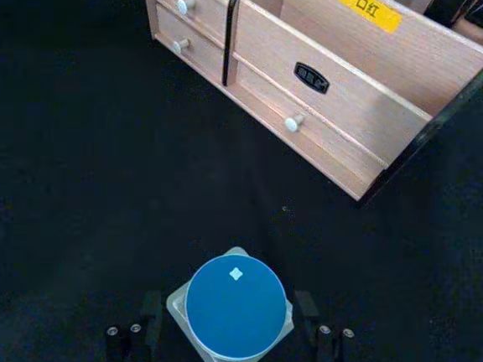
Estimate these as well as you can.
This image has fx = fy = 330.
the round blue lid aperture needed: 0.05m
